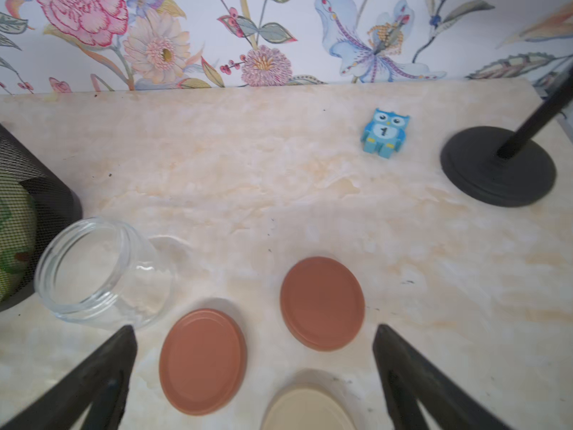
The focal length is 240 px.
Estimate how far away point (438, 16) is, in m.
0.34
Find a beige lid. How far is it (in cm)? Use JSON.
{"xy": [306, 409], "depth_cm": 20.2}
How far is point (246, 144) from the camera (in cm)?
38.9
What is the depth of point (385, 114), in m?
0.36
